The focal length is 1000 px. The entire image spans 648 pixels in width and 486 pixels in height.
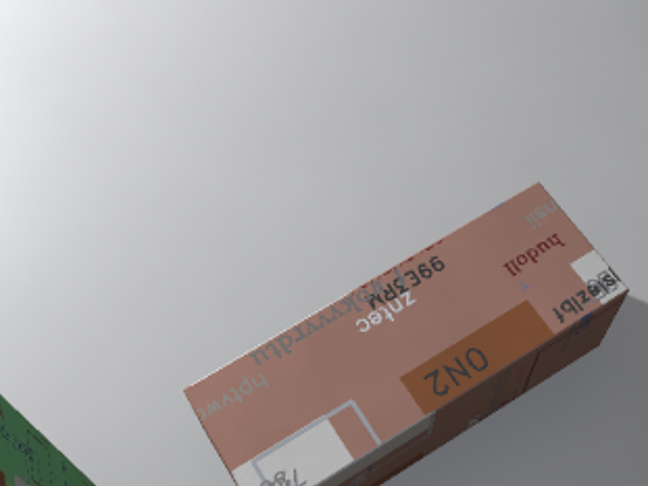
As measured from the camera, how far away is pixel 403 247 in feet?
1.780

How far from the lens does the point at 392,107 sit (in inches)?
23.02

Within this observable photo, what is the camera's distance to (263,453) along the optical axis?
1.384ft

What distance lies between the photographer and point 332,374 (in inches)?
17.19

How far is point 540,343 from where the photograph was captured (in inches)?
17.27

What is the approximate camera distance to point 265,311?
52.9cm

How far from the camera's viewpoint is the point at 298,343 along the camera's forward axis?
0.444 metres
